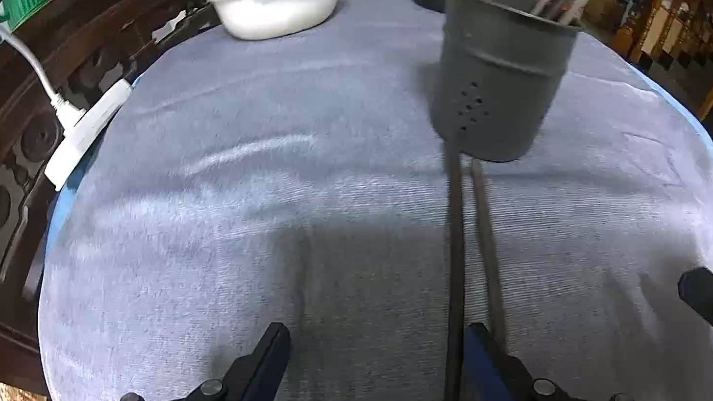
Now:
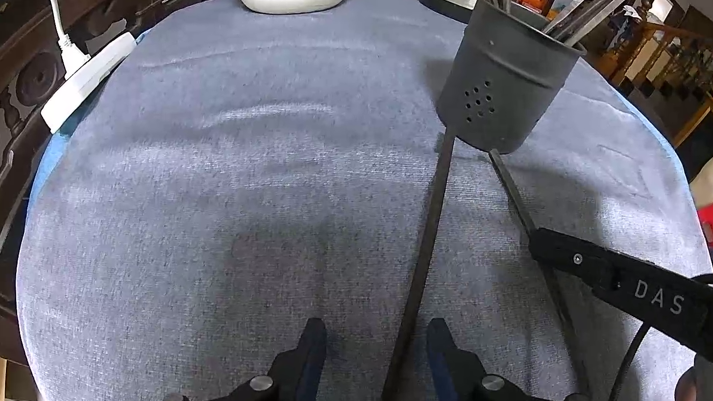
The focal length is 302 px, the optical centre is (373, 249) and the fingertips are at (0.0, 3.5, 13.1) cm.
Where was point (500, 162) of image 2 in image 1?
[505, 172]
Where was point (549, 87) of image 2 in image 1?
[547, 76]
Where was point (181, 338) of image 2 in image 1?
[175, 390]
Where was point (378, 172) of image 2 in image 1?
[361, 206]
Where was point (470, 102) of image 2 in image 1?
[460, 109]
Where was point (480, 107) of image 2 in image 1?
[473, 112]
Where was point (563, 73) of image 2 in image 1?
[562, 57]
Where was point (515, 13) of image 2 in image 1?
out of view
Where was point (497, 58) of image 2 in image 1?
[481, 53]
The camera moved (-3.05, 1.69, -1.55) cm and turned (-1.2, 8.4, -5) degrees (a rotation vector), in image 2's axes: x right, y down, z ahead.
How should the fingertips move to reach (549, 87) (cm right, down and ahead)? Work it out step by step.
Match in image 1: (547, 76)
Lens distortion: too large to triangulate
Estimated depth ≈ 14.7 cm
Right of the camera ≈ 11.2 cm
Down from the camera ≈ -10.4 cm
Offset = (right, down, depth) − fingertips = (11.2, -10.4, 14.7) − (0.0, 3.5, 13.1) = (11.2, -13.9, 1.6) cm
Would closing now pinch that exact spot? no
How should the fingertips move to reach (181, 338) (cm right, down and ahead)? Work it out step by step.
Match in image 1: (175, 390)
Lens distortion: too large to triangulate
Estimated depth ≈ 11.5 cm
Right of the camera ≈ -9.0 cm
Down from the camera ≈ 4.2 cm
Offset = (right, down, depth) − fingertips = (-9.0, 4.2, 11.5) − (0.0, 3.5, 13.1) = (-9.0, 0.7, -1.6) cm
Would closing now pinch that exact spot? no
